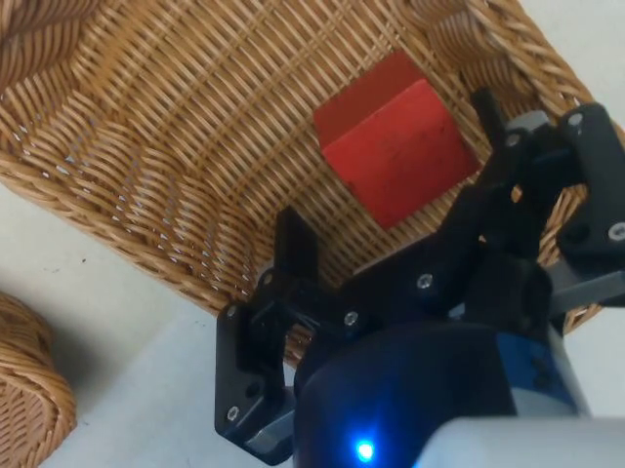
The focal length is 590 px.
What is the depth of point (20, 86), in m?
0.245
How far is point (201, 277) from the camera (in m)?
0.285
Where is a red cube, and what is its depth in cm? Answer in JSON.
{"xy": [389, 136], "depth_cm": 24.0}
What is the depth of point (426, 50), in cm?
27.8
